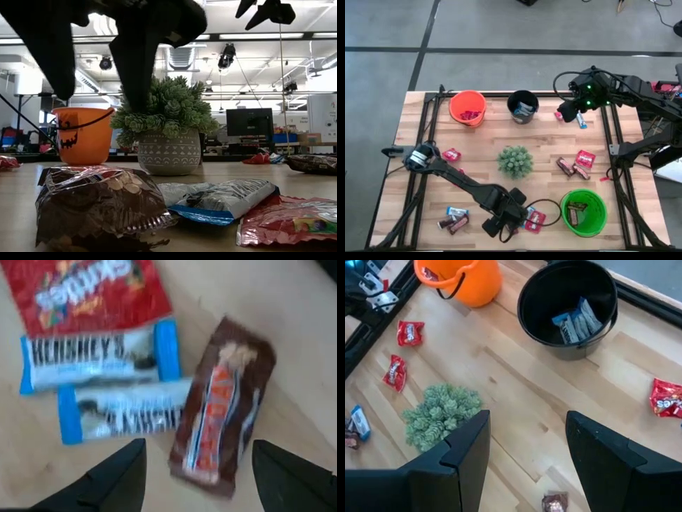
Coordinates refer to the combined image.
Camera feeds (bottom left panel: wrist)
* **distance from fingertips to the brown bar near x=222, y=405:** 4cm
